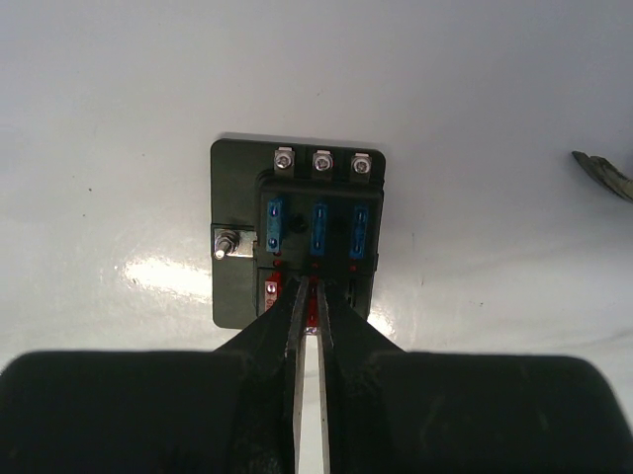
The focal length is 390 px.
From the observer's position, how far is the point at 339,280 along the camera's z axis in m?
0.150

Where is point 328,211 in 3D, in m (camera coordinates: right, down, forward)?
(0.003, -0.010, 0.142)

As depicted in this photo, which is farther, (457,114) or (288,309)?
(457,114)

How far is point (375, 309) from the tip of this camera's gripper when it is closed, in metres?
0.045

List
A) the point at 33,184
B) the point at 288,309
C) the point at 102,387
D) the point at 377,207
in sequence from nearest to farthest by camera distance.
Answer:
the point at 102,387 → the point at 288,309 → the point at 377,207 → the point at 33,184

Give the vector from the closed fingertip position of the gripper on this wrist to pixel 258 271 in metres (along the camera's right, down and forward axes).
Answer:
(-0.018, -0.006, 0.002)

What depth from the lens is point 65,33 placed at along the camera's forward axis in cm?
14.3

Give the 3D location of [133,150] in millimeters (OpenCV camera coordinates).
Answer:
(-76, -36, 157)

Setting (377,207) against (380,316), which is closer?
(377,207)

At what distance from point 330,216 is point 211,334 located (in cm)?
8.8

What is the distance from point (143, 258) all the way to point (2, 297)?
2.90 inches

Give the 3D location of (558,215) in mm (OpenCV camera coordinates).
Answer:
(101, -10, 162)

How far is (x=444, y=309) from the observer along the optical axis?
17.8 cm

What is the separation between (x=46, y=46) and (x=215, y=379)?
0.169 metres

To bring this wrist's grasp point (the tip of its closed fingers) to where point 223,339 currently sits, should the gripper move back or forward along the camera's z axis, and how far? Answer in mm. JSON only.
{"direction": "forward", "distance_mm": 36}

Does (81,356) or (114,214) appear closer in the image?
(81,356)

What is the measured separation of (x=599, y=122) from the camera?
0.490ft

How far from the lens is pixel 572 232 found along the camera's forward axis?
0.539 ft

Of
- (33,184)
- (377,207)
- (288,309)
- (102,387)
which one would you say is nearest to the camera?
(102,387)

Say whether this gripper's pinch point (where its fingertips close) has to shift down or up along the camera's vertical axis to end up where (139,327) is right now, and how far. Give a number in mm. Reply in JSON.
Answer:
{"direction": "down", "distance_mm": 24}

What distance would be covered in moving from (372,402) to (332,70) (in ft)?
0.446

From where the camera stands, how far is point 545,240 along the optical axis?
0.166 meters

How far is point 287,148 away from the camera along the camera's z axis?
14.8 cm

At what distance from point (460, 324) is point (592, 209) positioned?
74 millimetres

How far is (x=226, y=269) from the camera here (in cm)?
16.9

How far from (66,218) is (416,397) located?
181 mm

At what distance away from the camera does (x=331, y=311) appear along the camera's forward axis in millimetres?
105
